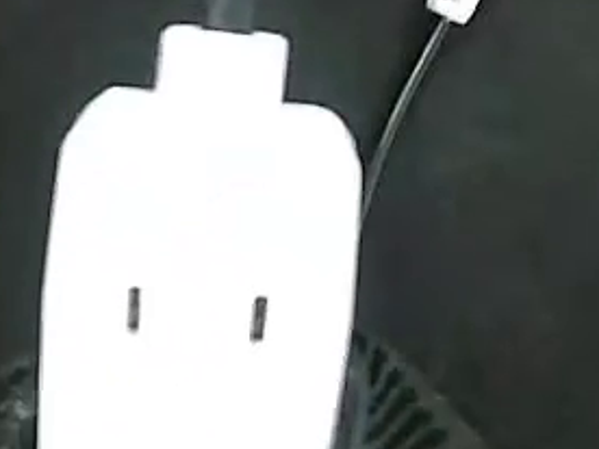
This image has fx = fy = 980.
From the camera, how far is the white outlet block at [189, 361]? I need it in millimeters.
114 millimeters
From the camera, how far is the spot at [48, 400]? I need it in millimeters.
113 millimeters
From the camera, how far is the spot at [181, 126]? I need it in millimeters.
112 millimeters
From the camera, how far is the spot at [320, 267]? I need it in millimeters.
113 millimeters
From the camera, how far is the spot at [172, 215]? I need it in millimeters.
112 millimeters
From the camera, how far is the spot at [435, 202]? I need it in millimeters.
194 millimeters
